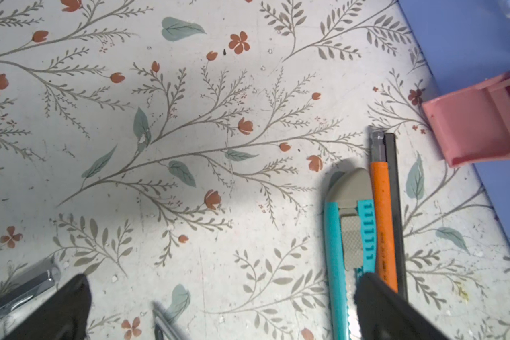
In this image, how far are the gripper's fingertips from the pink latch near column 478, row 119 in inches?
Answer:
7.8in.
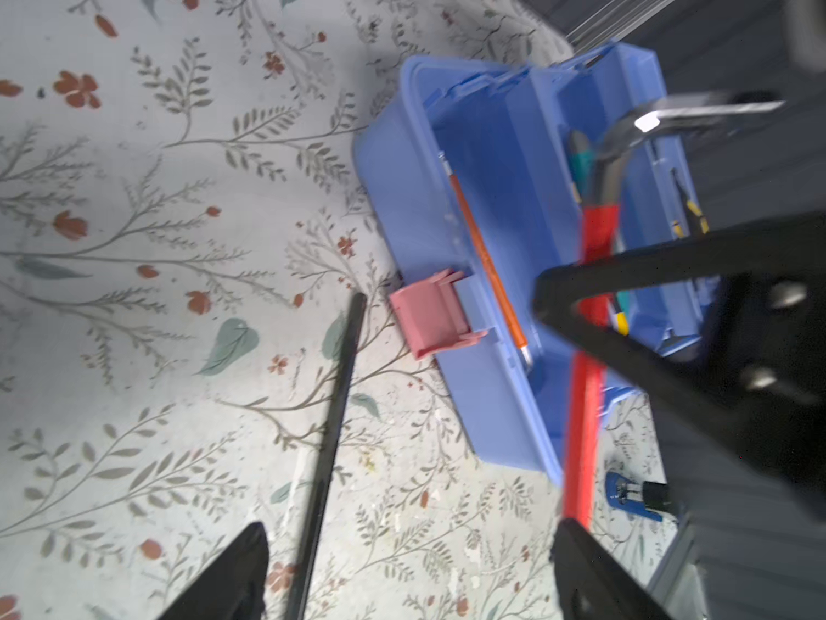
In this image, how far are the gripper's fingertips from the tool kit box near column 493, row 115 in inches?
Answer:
11.2in.
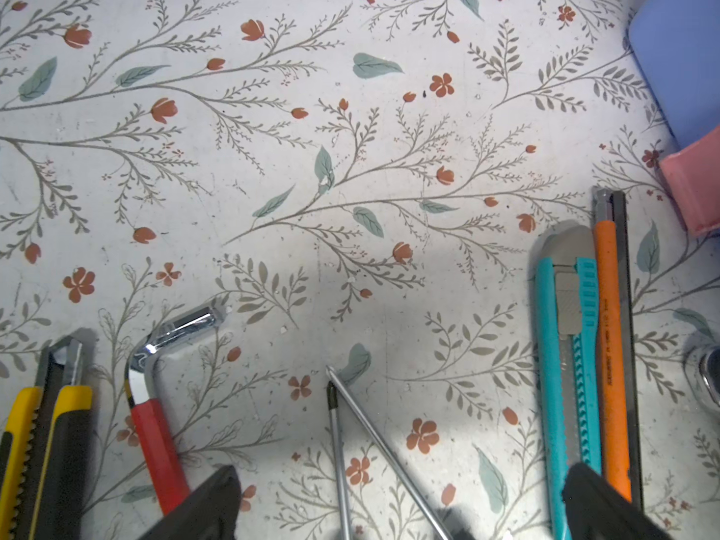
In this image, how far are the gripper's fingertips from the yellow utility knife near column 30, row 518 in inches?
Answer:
6.9in.
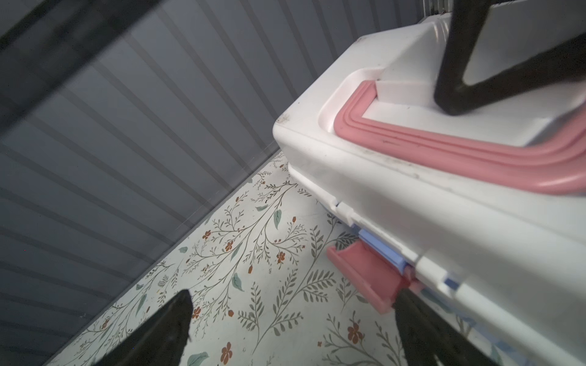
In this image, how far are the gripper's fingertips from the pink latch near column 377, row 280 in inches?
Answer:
2.8in.
